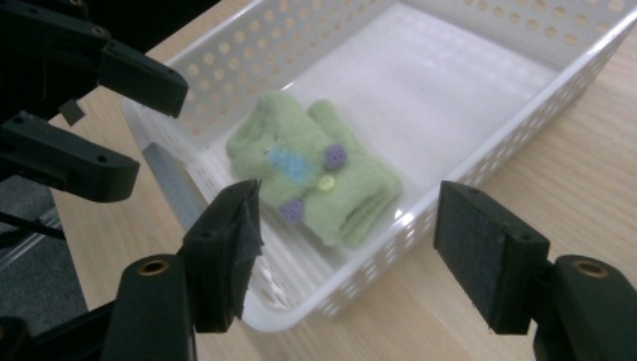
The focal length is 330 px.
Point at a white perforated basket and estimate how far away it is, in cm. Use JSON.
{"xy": [448, 75], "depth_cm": 27.6}
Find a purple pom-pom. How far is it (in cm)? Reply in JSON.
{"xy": [335, 160], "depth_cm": 20.8}
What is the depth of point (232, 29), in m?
0.255
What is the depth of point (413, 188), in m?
0.235
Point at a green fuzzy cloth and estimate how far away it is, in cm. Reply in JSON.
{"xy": [331, 187], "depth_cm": 21.0}
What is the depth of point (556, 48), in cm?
24.8
